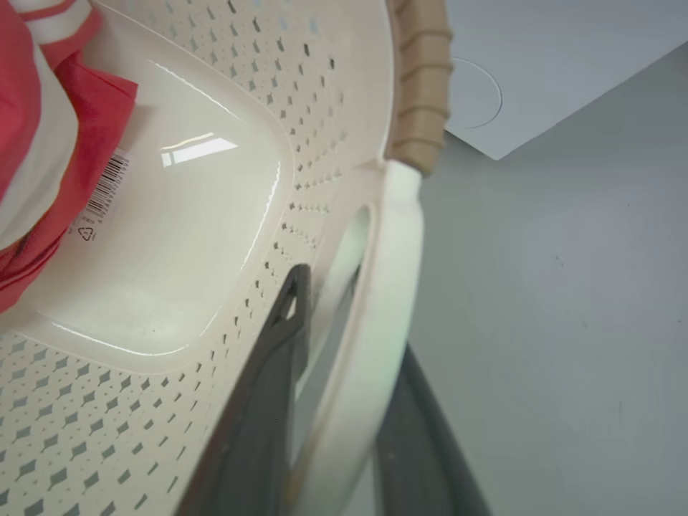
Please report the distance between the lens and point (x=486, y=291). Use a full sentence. Point (x=486, y=291) appears at a camera distance of 50.4 cm.
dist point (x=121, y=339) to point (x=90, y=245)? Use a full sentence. The 3D distance between point (x=121, y=339) and point (x=90, y=245) comes to 6.7 cm.
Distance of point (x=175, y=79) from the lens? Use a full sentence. The distance from the camera to point (x=175, y=79) is 23.3 cm.
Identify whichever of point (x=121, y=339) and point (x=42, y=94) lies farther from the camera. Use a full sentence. Of point (x=121, y=339) and point (x=42, y=94), the more remote from the camera is point (x=121, y=339).
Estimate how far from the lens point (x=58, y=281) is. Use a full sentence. In this image, the depth of point (x=58, y=281) is roughly 22.1 cm.
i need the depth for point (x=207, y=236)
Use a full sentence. Along the camera's viewing axis, point (x=207, y=236) is 24.6 cm out.
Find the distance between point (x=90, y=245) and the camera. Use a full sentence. Looking through the camera, point (x=90, y=245) is about 22.8 cm away.
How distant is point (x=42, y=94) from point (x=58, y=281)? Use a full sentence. Measured in 3D, the distance from point (x=58, y=281) to point (x=42, y=94) is 12.2 cm.
